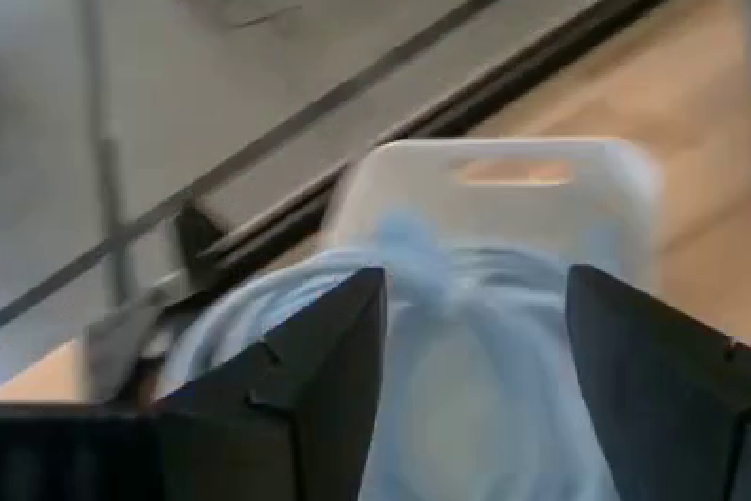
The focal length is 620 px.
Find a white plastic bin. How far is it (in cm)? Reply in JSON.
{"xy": [503, 205], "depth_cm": 29.7}
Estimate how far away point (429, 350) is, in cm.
27.7
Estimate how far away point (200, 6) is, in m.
2.399
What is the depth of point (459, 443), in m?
0.261
